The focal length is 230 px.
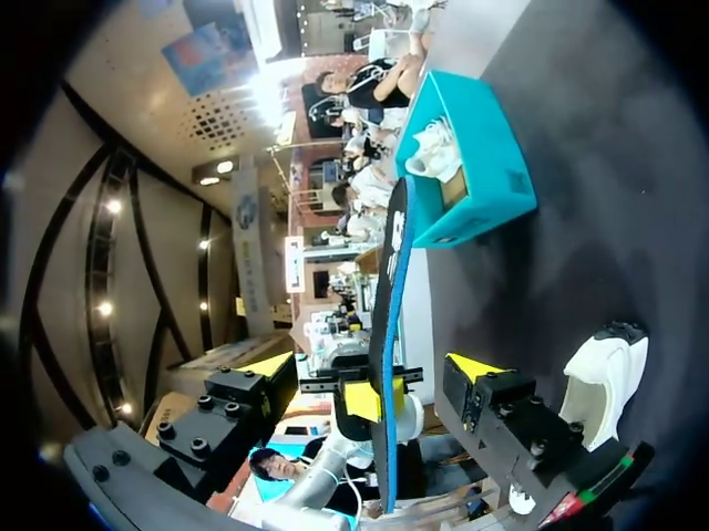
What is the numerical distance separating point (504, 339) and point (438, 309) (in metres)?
0.383

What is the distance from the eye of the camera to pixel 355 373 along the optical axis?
0.747 feet

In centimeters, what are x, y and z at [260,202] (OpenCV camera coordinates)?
(-320.8, -202.0, 608.0)

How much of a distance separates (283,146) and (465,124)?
6154 millimetres

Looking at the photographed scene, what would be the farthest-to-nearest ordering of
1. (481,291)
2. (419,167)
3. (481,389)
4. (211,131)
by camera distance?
(211,131), (419,167), (481,291), (481,389)

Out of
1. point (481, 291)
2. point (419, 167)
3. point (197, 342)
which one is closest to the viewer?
point (481, 291)

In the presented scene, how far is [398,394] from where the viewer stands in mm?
165

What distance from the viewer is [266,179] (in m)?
5.928

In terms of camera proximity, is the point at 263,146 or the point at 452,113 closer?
the point at 452,113

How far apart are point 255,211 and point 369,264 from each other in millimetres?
5823

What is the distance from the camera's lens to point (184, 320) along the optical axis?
15.285 ft

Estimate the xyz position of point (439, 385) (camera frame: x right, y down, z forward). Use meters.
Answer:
(0.263, 0.435, 0.791)

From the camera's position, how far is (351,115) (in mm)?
3070

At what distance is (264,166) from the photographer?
5.672 meters

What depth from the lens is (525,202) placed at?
301 millimetres

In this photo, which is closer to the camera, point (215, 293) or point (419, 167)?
point (419, 167)

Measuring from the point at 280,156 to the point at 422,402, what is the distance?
6456 mm

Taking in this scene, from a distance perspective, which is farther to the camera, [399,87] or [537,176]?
[399,87]

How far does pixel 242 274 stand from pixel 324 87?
6.220m

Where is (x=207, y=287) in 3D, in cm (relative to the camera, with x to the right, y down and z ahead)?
(-487.4, 45.2, 574.4)

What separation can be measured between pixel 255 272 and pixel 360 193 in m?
5.322

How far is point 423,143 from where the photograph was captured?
493 mm

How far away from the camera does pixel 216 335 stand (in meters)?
5.925
